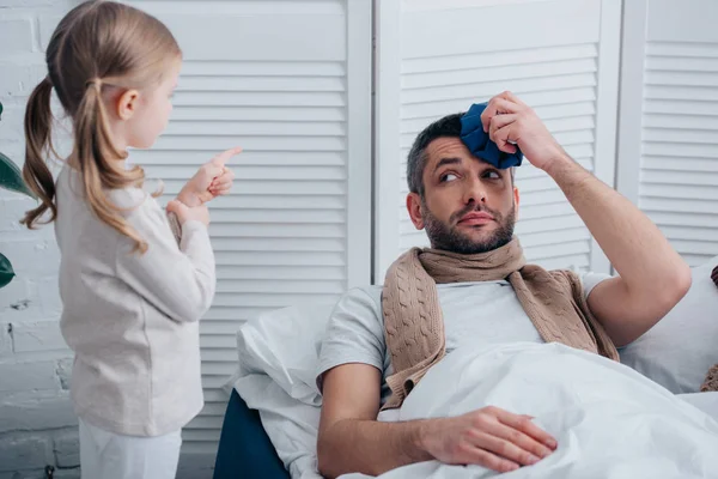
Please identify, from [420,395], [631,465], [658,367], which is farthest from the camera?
[658,367]

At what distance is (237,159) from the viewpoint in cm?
226

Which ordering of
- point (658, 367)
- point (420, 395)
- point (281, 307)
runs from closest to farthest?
point (420, 395)
point (658, 367)
point (281, 307)

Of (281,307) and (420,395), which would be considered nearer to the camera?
(420,395)

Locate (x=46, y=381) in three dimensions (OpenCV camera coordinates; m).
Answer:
(-0.72, 0.32, 2.37)

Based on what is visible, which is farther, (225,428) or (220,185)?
(225,428)

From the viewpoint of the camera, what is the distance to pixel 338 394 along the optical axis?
1.75 metres

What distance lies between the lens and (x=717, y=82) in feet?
7.93

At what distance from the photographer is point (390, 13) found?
2201 millimetres

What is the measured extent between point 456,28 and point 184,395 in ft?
3.64

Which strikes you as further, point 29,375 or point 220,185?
point 29,375

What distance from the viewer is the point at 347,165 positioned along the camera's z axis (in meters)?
2.28

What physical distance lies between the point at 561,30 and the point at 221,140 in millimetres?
803

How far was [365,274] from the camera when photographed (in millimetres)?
2342

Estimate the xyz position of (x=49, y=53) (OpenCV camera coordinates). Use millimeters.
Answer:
(-436, -262, 1458)

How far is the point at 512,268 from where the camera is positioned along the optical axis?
1.95m

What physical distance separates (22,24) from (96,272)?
94cm

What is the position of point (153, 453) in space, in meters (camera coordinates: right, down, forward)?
(-0.30, 0.31, 1.51)

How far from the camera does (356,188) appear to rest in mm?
2283

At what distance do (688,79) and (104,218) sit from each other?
1565mm

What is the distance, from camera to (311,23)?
7.22 feet

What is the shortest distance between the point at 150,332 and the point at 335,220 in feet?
2.90

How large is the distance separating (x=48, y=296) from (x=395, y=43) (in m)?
0.95
